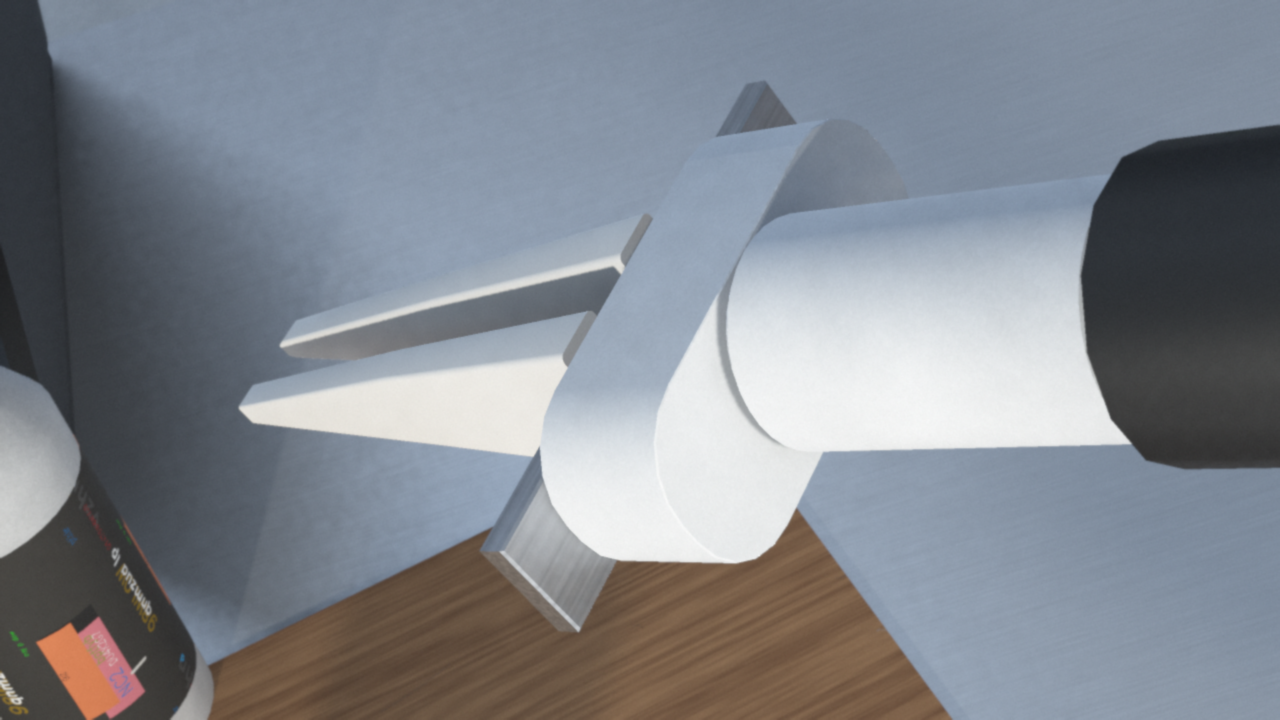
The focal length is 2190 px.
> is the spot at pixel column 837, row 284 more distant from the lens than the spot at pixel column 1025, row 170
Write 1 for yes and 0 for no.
0
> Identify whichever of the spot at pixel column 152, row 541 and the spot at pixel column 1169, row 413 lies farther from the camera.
The spot at pixel column 152, row 541
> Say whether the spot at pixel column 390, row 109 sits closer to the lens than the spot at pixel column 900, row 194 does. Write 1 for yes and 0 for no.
0
